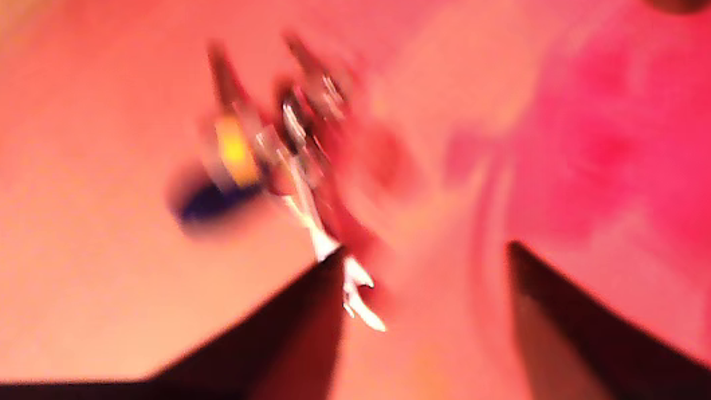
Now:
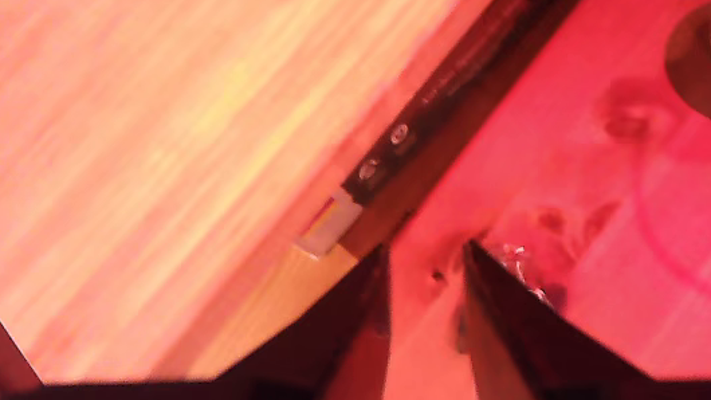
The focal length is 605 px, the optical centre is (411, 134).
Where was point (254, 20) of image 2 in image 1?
out of view
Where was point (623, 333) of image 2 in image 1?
out of view
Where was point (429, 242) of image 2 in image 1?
out of view
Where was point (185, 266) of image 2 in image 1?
out of view
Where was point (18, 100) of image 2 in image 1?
out of view
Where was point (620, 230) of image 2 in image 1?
out of view
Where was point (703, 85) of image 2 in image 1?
out of view
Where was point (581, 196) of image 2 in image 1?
out of view
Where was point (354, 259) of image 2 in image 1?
out of view
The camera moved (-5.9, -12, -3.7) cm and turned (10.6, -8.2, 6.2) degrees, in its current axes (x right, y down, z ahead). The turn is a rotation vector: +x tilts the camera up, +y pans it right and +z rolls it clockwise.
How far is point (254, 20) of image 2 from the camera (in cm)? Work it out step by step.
Match in image 1: out of view, so can't triangulate
Estimated depth ≈ 26.4 cm
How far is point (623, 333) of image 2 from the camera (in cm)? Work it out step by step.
Match in image 1: out of view, so can't triangulate
Estimated depth ≈ 30.3 cm
